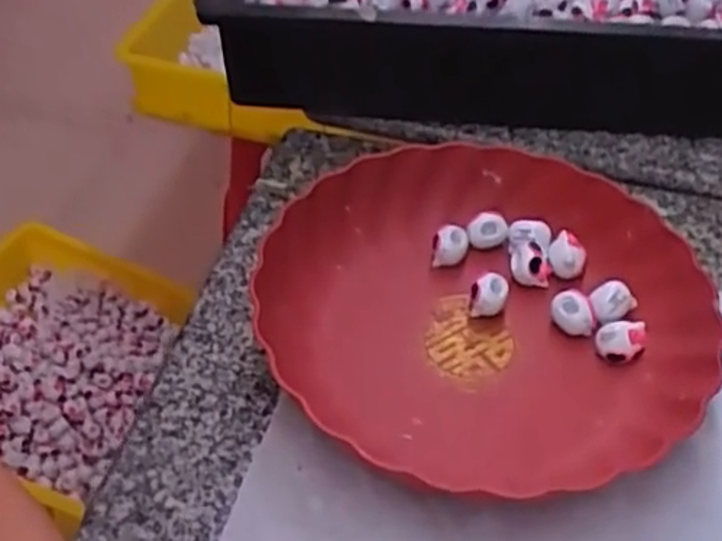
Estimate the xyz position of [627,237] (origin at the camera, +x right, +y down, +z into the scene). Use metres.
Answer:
(0.161, -0.020, 0.519)

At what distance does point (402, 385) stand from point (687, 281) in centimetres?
16.9

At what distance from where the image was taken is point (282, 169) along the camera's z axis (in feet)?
1.968

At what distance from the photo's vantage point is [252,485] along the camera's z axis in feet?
1.394

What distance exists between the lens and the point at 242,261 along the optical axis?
0.538 metres

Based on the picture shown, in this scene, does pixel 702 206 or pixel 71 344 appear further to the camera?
pixel 71 344

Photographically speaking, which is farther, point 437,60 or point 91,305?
point 91,305

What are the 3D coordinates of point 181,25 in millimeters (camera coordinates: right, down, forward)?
(-238, -325, 1122)

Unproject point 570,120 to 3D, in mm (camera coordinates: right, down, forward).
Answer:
(154, -110, 631)

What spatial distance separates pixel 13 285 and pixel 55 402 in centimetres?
31.0

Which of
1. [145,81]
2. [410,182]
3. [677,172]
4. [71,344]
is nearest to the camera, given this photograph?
[410,182]

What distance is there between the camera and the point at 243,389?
465 millimetres

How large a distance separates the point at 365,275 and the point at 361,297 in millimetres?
18

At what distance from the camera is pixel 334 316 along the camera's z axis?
497 millimetres

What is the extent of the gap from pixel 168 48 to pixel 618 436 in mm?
896

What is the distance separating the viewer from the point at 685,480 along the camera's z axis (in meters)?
0.441

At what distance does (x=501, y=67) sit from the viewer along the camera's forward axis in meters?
0.593

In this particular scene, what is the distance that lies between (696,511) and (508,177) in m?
0.228

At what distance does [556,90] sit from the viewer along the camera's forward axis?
606 mm

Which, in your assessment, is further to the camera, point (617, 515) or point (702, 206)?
point (702, 206)

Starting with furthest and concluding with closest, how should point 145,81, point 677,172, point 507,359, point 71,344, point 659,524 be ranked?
point 71,344 > point 145,81 > point 677,172 > point 507,359 > point 659,524

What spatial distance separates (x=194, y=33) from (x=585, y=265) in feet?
2.495

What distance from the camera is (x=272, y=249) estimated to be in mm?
481
